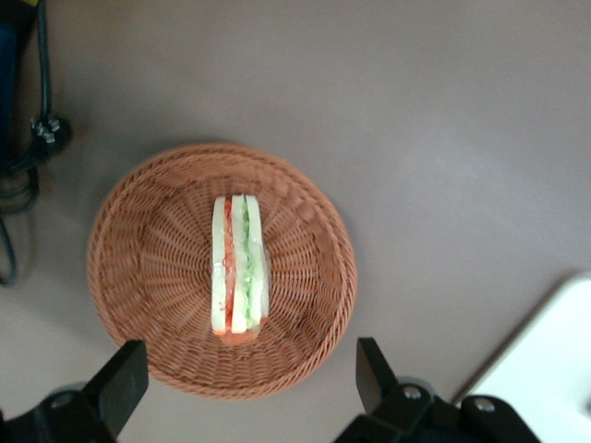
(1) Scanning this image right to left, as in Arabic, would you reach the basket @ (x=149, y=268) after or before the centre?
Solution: after
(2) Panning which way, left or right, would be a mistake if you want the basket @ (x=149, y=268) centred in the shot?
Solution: right
